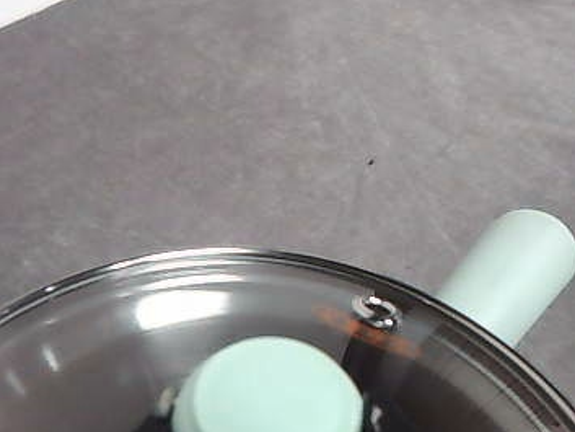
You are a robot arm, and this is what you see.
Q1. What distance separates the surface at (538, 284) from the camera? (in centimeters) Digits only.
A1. 23.8

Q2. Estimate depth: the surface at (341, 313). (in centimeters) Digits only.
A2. 19.8

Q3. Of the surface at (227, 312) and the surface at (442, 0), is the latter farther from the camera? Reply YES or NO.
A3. YES

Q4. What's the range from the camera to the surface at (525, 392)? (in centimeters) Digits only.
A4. 18.0

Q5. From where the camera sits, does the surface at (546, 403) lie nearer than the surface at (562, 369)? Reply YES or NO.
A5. YES

